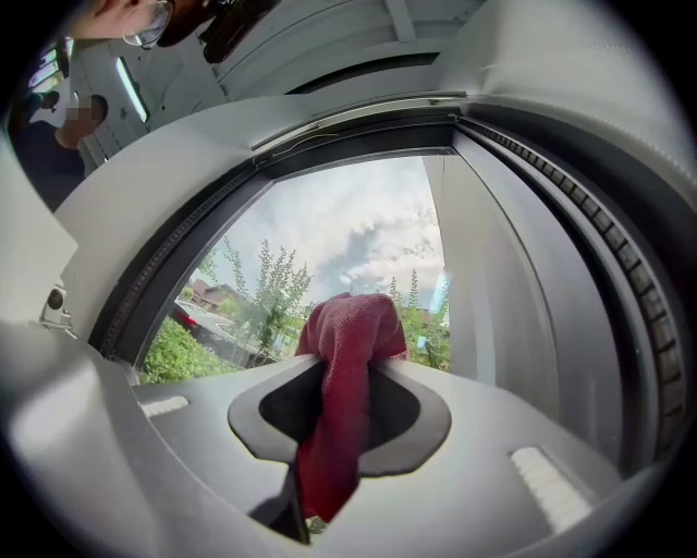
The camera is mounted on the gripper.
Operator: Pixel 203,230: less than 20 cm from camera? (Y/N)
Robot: N.
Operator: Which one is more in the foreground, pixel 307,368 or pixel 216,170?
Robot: Pixel 307,368.
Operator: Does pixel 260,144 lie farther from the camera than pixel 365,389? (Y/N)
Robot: Y.
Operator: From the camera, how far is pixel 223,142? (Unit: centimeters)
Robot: 39.7 cm.
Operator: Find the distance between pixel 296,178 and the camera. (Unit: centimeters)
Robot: 55.4 cm.
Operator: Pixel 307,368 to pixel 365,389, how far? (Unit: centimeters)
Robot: 3.2 cm.
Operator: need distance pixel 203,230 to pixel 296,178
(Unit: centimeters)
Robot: 37.2 cm.
